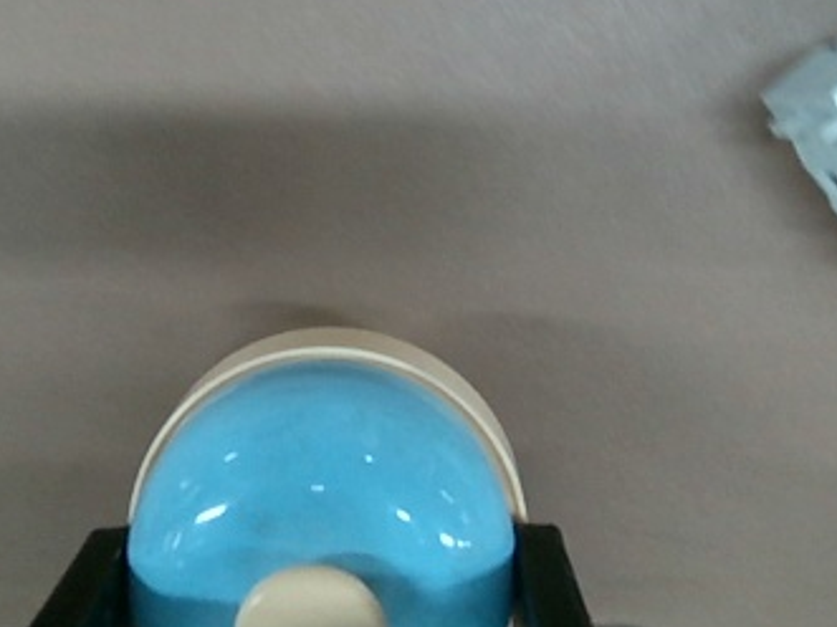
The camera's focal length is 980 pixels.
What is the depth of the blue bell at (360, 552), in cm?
13.7
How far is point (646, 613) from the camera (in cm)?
20.6
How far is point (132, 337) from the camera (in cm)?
20.1
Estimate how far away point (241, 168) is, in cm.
19.6
